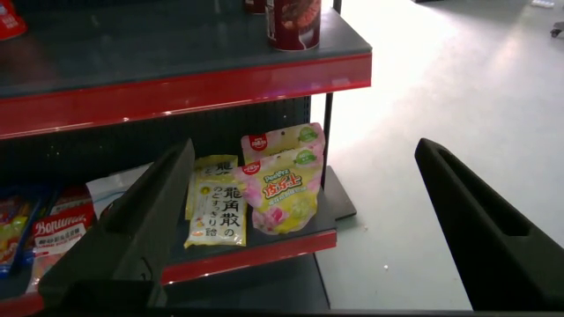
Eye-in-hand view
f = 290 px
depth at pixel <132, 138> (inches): 29.3
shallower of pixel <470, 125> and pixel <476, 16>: pixel <470, 125>
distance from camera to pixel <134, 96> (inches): 12.3
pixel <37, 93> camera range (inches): 11.6
